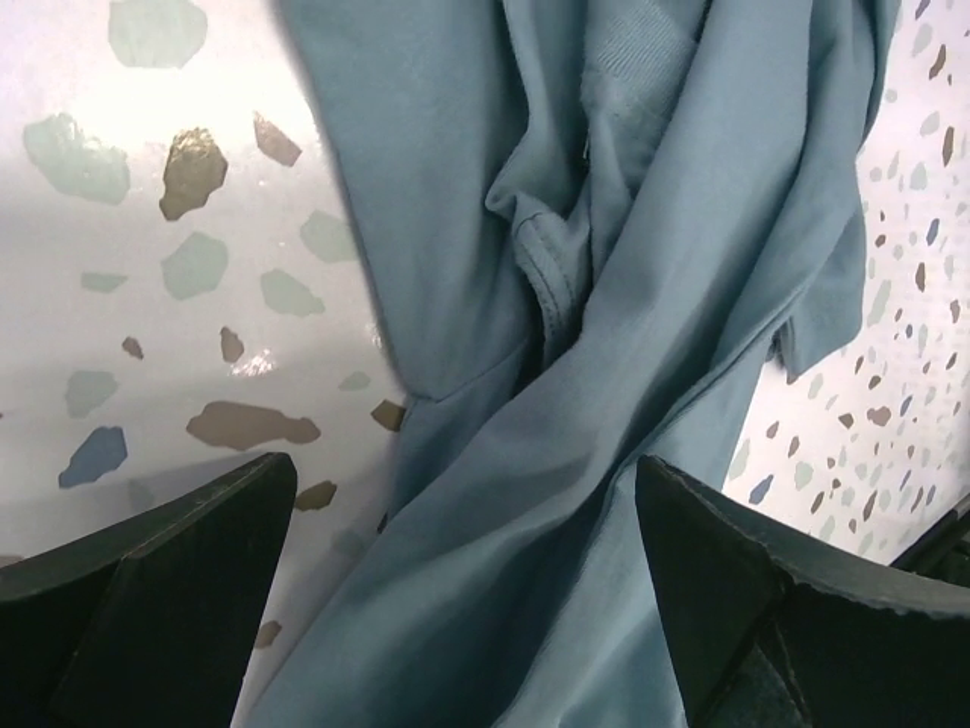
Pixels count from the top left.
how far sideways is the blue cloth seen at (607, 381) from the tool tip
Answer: Maybe 37 mm right.
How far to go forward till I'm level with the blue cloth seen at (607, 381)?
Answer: 19 mm in the pointing direction.
